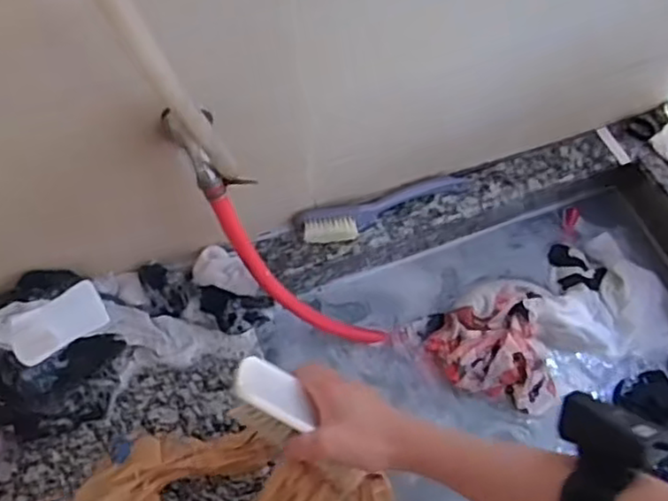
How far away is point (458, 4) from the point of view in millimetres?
802

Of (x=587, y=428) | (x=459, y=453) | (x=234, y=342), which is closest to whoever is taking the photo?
(x=587, y=428)

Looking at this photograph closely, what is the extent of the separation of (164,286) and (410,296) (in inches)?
13.23

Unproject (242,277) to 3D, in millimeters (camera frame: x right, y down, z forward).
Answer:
(-103, 30, 783)

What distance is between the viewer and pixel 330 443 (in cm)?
55.9

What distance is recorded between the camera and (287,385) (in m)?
0.620

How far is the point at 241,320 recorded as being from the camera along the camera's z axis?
2.540ft

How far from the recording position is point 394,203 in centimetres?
86.6

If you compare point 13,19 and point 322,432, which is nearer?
point 13,19

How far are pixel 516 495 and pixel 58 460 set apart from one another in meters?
0.475

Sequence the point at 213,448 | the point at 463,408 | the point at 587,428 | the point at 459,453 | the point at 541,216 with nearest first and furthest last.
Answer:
the point at 587,428
the point at 459,453
the point at 213,448
the point at 463,408
the point at 541,216

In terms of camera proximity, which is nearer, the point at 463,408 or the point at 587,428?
the point at 587,428

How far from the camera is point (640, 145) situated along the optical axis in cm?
91.9

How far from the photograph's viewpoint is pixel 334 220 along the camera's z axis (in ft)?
2.671

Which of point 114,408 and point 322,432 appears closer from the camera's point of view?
point 322,432

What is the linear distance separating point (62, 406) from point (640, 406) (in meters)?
0.668

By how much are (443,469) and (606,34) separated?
0.566 metres

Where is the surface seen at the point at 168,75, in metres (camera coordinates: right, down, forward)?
(-0.106, -0.112, 0.443)

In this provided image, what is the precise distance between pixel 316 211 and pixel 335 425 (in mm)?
314

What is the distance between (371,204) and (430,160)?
9.5 centimetres

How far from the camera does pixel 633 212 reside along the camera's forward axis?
1.012m

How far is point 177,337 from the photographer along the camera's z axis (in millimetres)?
776

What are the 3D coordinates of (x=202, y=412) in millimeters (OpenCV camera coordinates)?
(-141, 173, 742)
